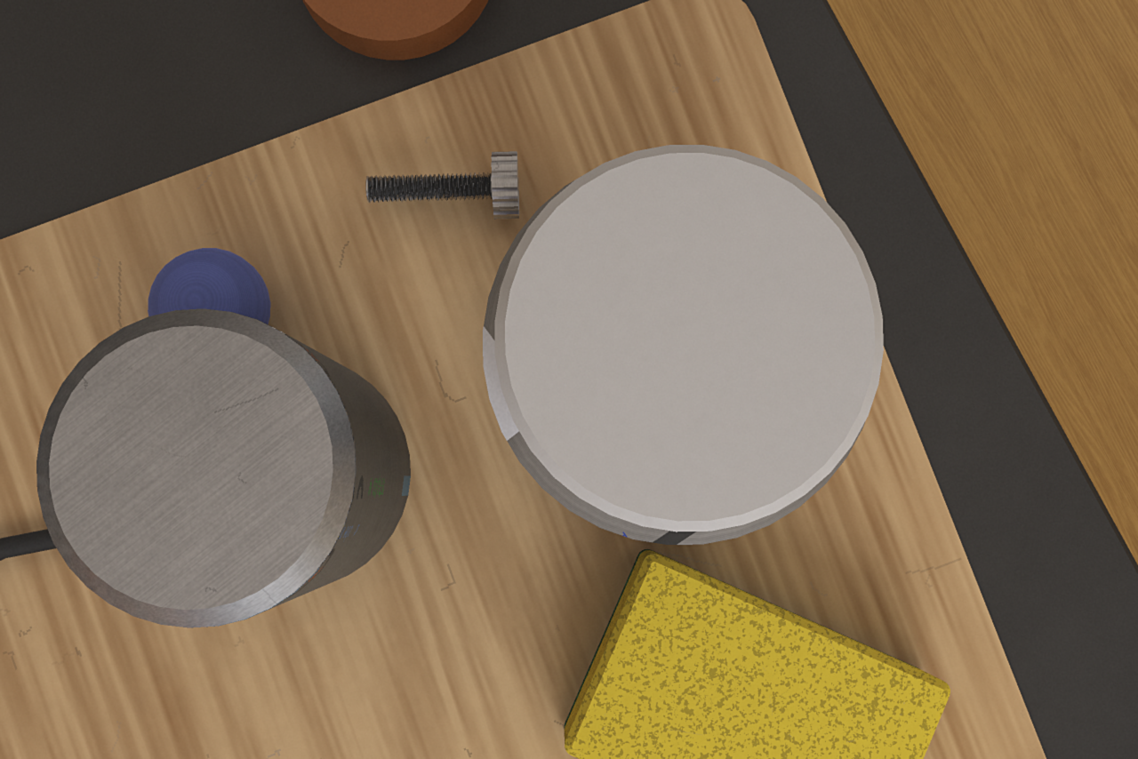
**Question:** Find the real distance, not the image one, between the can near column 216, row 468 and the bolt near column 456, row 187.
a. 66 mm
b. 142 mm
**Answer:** b

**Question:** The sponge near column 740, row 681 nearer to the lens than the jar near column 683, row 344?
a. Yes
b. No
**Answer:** b

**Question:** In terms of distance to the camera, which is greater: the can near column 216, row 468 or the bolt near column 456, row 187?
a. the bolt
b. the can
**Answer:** a

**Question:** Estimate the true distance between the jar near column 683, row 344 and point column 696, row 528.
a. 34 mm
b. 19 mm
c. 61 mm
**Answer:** a

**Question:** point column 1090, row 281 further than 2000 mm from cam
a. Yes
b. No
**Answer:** b

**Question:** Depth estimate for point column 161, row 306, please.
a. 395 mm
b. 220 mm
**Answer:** a

